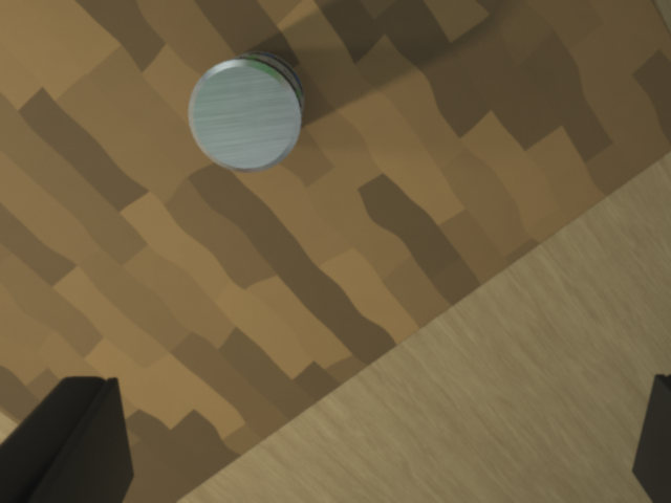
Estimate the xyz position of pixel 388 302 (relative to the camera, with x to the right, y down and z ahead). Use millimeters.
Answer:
(51, 49, 550)

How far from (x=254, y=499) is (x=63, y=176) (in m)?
1.466

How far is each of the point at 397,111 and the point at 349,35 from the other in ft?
0.241

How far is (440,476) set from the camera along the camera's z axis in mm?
1704

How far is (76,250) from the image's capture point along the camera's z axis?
1.707 ft

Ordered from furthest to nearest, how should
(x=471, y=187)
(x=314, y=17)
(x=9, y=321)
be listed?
(x=9, y=321), (x=471, y=187), (x=314, y=17)

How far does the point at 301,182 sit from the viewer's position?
50.3 cm

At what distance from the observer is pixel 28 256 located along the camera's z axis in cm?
52.1

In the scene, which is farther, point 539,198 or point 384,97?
point 539,198

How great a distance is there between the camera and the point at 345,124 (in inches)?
19.07

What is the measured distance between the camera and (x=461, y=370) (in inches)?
61.61

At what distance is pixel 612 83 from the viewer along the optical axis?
478mm

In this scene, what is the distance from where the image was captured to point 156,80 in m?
0.467

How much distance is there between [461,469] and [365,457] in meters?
0.297

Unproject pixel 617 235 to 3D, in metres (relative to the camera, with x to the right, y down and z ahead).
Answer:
(0.713, -0.041, 1.427)

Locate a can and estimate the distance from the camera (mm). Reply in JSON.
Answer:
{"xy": [247, 112], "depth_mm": 371}

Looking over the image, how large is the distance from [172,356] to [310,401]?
148 mm

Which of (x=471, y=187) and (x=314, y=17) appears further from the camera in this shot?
(x=471, y=187)
